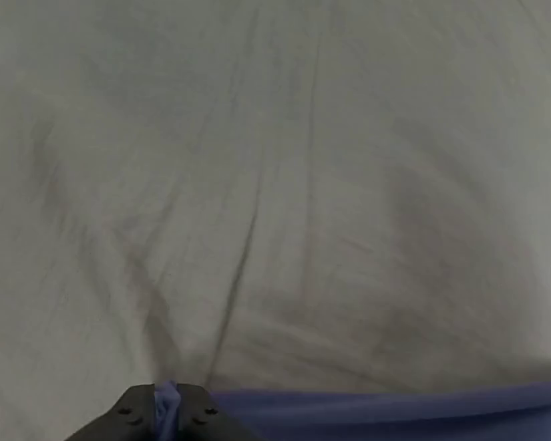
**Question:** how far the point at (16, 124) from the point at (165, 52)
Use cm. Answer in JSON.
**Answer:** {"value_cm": 9.0}

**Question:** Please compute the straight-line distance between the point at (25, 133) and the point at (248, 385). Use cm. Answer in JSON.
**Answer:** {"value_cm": 14.7}

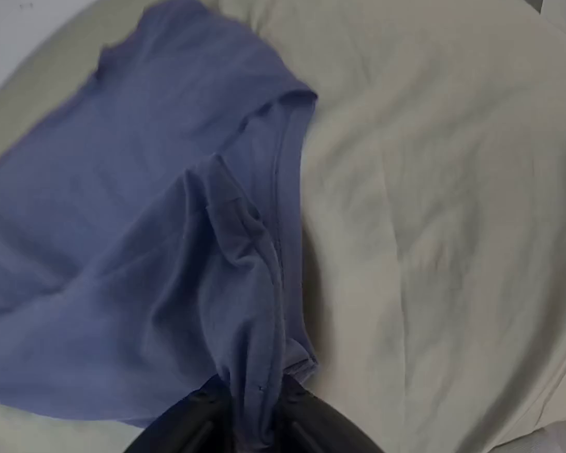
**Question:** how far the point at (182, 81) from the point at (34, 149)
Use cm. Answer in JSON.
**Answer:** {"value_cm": 23.2}

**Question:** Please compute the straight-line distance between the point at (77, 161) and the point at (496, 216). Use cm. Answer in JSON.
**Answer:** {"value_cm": 35.7}

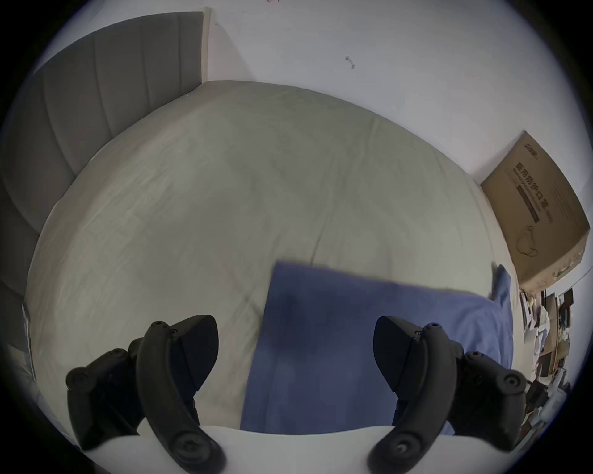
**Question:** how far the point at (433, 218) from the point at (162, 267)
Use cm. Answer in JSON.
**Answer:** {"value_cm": 41.5}

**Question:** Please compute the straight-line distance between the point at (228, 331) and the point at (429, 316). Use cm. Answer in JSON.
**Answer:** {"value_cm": 23.0}

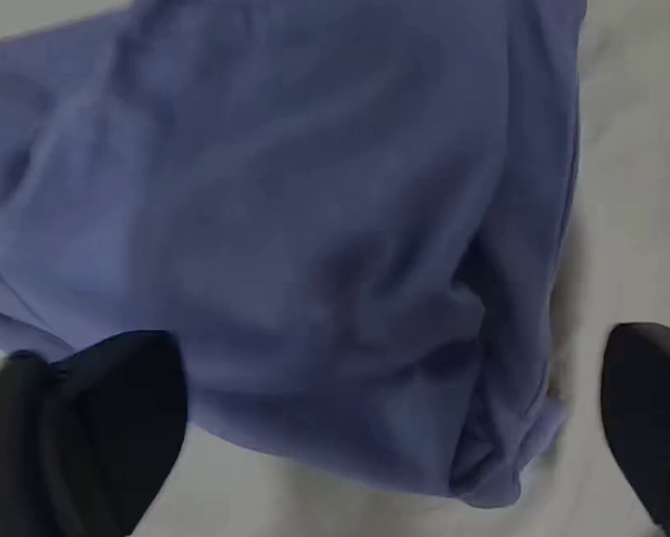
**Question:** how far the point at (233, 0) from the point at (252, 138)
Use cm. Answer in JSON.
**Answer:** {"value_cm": 6.8}

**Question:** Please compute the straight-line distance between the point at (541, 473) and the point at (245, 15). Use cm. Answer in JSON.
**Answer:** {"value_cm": 21.5}

